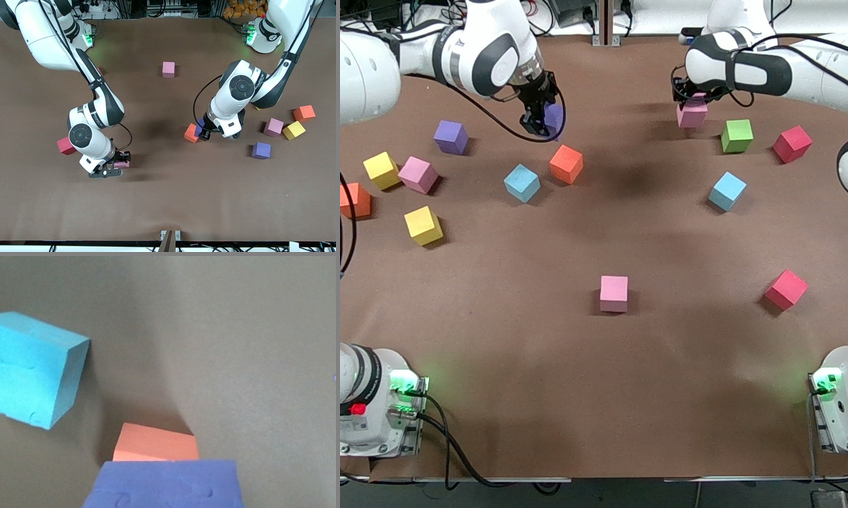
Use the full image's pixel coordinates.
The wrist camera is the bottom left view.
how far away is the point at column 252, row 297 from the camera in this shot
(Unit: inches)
Roughly 11.0 inches from the viewpoint.

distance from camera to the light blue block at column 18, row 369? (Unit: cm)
23.7 centimeters.

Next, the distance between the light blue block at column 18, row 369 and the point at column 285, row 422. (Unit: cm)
The distance is about 21.3 centimeters.

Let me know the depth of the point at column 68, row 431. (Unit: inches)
I'd say 12.1 inches.

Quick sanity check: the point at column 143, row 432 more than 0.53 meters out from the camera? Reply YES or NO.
NO

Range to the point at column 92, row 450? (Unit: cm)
About 31.2 centimeters from the camera.

